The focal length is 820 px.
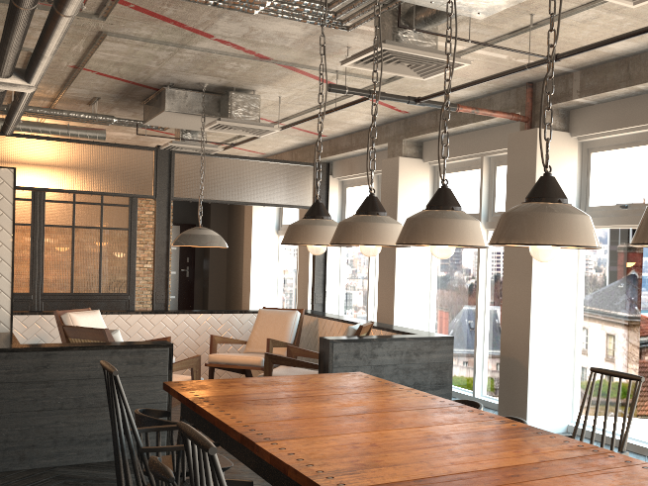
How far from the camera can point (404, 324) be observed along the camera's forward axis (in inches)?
376

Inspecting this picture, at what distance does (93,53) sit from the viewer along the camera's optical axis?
7.44 meters

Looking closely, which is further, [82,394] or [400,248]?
[400,248]

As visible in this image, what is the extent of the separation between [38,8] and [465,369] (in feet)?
17.1

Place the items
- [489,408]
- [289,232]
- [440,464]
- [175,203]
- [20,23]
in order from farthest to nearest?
[175,203] > [489,408] > [20,23] > [289,232] > [440,464]

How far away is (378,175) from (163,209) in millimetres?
2679

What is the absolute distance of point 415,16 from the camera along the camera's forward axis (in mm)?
4957

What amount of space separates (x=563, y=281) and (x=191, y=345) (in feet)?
15.4

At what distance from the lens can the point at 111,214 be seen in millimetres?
11502

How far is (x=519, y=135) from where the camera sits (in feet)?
23.5

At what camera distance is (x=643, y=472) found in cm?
265

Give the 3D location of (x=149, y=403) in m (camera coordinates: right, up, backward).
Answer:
(-1.21, -1.17, -6.40)

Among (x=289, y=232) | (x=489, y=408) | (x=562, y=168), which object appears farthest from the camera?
(x=489, y=408)

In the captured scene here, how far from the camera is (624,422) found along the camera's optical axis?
133 inches

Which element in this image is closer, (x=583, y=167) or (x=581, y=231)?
(x=581, y=231)

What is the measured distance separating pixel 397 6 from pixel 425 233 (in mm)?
2470

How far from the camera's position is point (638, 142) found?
21.2 ft

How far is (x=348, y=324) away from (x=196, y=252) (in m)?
9.76

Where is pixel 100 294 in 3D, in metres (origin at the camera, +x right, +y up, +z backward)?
(-2.72, -0.67, -11.43)

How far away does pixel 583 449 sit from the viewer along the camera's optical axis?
2.99 metres

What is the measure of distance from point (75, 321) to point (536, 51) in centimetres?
512

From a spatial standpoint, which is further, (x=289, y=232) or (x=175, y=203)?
(x=175, y=203)

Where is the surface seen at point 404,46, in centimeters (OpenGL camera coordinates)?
(48, 116, -495)
